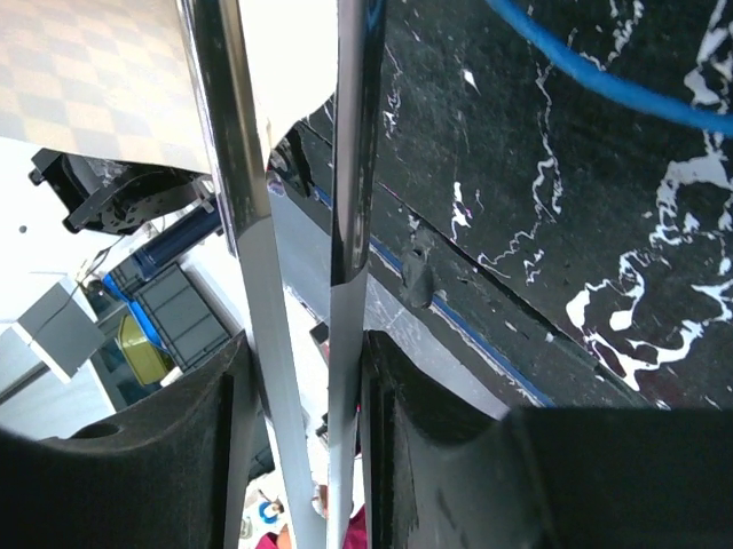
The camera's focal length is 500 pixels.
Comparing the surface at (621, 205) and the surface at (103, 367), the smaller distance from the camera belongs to the surface at (621, 205).
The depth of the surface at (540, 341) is 24.6 cm.
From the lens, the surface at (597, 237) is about 16.4 cm away.
